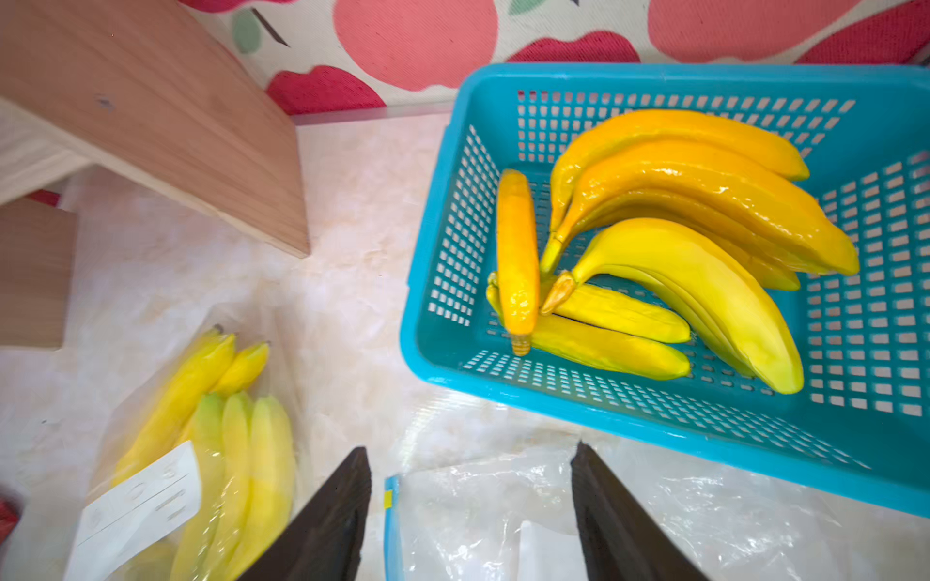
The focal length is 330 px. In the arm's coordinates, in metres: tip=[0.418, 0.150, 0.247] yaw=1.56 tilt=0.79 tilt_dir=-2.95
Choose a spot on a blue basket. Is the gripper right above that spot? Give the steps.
Blue basket: at (443, 241)
Where the gripper would land: (514, 413)
Gap right in the picture ~ -0.050 m
Gap up in the picture ~ 0.131 m
Picture right, in the arm's axes = (cos(yaw), sin(yaw)) = (cos(1.56), sin(1.56)) = (0.011, 1.000)
Picture up, in the arm's axes = (-sin(yaw), cos(yaw)) = (-1.000, 0.011)
Move = gap right * picture right + gap up * picture up = -0.050 * (0.011, 1.000) + 0.131 * (-1.000, 0.011) = (-0.132, -0.049) m
Target = tip + move = (0.418, 0.150) + (-0.132, -0.049) = (0.286, 0.101) m
Length of the move = sqrt((-0.132)**2 + (-0.049)**2) = 0.141 m
Lined up (within 0.02 m)? 0.141 >= 0.02, so no
